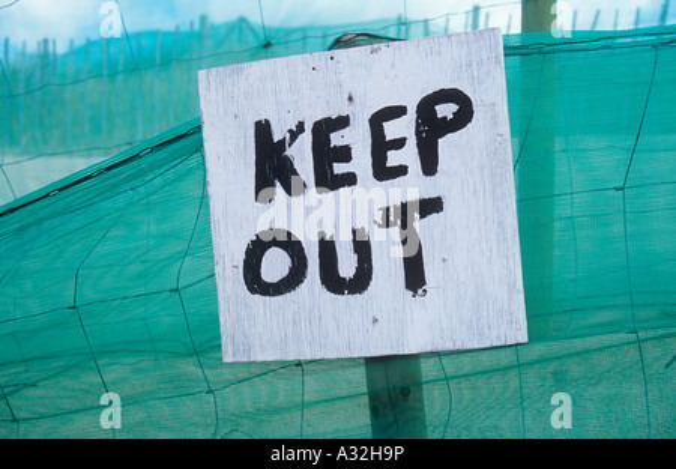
the white wooden sign near (364, 200), width
(1) 1.4 feet
(2) 0.5 feet
(3) 0.9 feet
(4) 2.2 feet

(1)

What is the length of the black painted letter near (412, 238) at its widest or tallest, whichever is longer?
(1) 0.7 feet
(2) 0.2 feet
(3) 0.4 feet
(4) 1.4 feet

(3)

